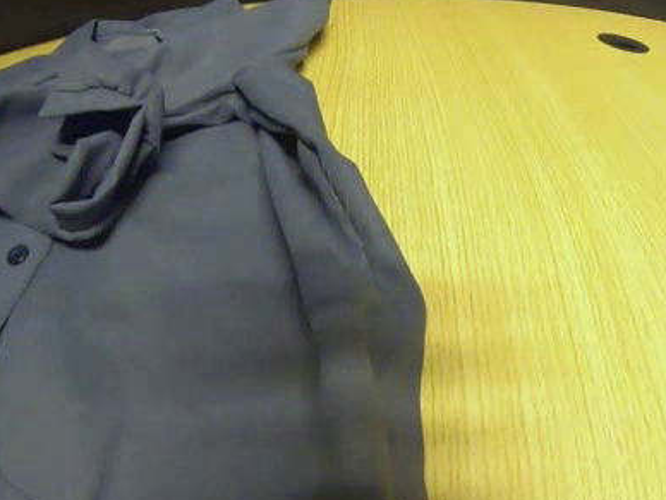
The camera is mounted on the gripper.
- Let me know whether the surface at (95, 366) is farther from the camera than 40cm. True or false?
- false
- Along the viewing direction, how far away is the surface at (560, 121)?
- 35.9cm
- In this image, is the surface at (313, 308) over 10cm away from the camera? True or false?
- true
